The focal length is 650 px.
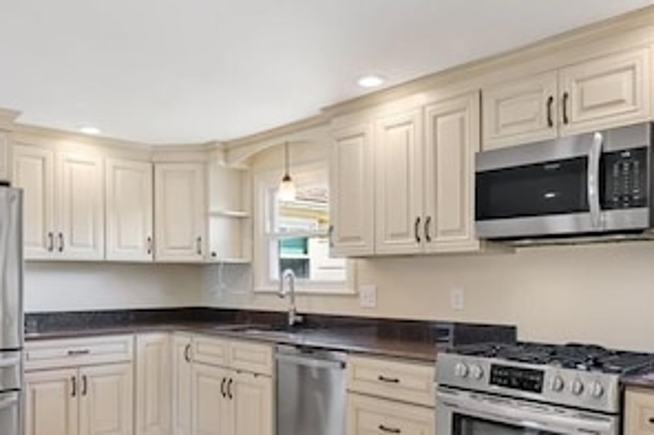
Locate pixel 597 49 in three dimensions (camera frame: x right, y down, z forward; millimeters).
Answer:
(1125, -679, 2782)

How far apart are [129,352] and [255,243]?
1.27 m

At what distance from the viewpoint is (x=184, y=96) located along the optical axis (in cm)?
382

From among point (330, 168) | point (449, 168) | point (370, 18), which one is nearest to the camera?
point (370, 18)

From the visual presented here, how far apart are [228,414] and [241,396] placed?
192 millimetres

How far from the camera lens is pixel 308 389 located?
11.5 ft

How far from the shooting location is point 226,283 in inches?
211

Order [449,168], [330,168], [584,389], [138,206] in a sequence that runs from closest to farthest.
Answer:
[584,389], [449,168], [330,168], [138,206]

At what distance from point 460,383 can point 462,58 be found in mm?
1527

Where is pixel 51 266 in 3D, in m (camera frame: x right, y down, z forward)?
(-2.02, 0.38, 4.83)

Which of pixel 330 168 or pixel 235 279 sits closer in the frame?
pixel 330 168

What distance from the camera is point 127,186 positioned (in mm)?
4963

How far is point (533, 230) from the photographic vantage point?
286cm

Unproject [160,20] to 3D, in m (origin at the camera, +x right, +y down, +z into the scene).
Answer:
(-0.67, -0.78, 2.79)

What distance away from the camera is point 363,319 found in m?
4.15

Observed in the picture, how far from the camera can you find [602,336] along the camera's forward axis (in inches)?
115

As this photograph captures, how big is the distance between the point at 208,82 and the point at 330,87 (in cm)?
65

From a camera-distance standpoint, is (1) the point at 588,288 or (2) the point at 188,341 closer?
(1) the point at 588,288

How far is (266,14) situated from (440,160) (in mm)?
1153

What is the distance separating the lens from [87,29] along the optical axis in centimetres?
289

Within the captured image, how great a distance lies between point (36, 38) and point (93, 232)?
6.60 feet

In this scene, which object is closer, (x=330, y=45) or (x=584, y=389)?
(x=584, y=389)

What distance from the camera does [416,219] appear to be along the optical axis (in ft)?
11.3
